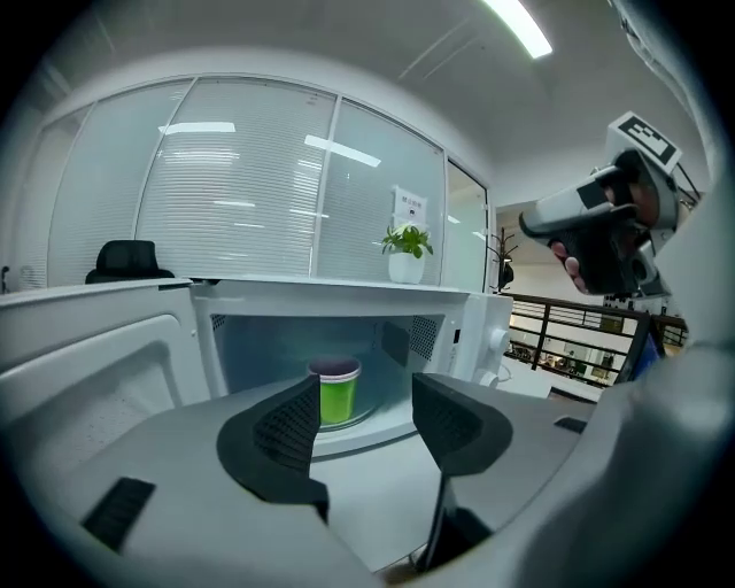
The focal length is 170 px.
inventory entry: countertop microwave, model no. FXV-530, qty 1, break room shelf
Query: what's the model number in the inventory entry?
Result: FXV-530
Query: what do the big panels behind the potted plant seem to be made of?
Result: glass
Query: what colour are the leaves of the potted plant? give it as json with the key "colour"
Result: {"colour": "green"}
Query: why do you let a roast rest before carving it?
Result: so it keeps its juices
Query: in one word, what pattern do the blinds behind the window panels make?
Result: stripes
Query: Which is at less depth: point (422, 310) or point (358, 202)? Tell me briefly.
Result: Point (422, 310), I think.
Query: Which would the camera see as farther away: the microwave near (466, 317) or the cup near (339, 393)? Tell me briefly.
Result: the microwave
